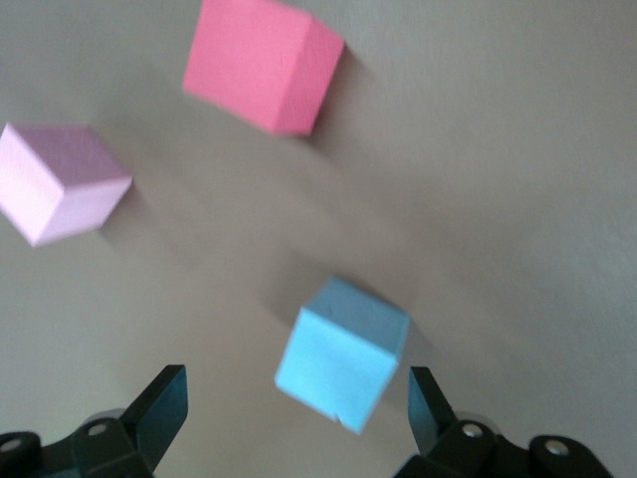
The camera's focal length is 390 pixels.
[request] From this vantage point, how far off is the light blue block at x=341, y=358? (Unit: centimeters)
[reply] 22.7 cm
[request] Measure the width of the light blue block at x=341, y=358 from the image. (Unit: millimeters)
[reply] 63 mm
